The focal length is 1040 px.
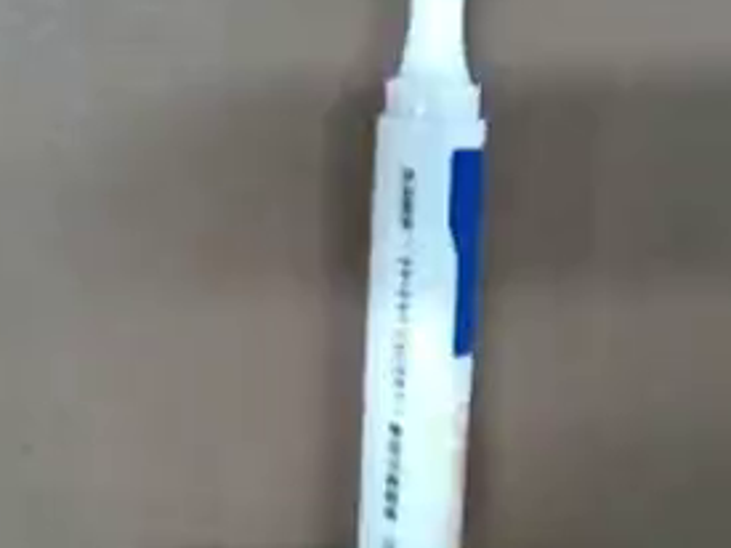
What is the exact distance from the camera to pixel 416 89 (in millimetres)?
134

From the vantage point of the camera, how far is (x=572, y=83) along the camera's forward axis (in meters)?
0.144

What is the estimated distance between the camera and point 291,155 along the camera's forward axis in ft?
0.478

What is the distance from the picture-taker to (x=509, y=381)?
0.150 m

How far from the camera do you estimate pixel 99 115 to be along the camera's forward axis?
0.146 meters

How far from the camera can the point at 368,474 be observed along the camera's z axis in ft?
0.467

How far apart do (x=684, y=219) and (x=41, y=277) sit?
9.2 centimetres

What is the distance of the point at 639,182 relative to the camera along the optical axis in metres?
0.145

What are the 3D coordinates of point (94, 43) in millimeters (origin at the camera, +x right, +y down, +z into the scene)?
(-37, -32, 144)

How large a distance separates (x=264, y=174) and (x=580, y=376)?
0.054 meters

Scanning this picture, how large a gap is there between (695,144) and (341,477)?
2.76 inches

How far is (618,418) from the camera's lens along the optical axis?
15.1 cm

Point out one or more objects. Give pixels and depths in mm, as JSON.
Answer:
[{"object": "marker", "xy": [413, 437], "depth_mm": 139}]

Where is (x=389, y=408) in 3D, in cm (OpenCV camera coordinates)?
(0.3, 1.8, 13.9)

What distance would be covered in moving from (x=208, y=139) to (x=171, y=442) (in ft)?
0.146
